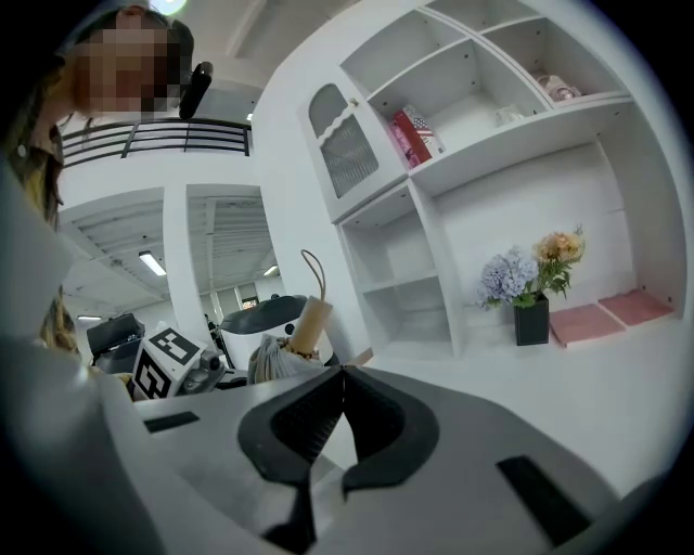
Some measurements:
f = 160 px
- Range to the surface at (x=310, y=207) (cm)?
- 101.0 cm
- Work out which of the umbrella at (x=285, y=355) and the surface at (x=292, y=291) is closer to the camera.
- the umbrella at (x=285, y=355)
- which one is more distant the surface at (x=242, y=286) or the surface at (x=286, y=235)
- the surface at (x=242, y=286)
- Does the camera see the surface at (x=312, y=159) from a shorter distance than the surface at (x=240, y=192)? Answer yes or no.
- yes
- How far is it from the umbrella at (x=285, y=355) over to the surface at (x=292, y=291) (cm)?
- 134.8 cm
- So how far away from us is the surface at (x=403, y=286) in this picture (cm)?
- 68.5 cm
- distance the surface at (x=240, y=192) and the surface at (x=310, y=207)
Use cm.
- 116.0 cm
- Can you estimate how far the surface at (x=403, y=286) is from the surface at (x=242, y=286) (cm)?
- 563.6 cm
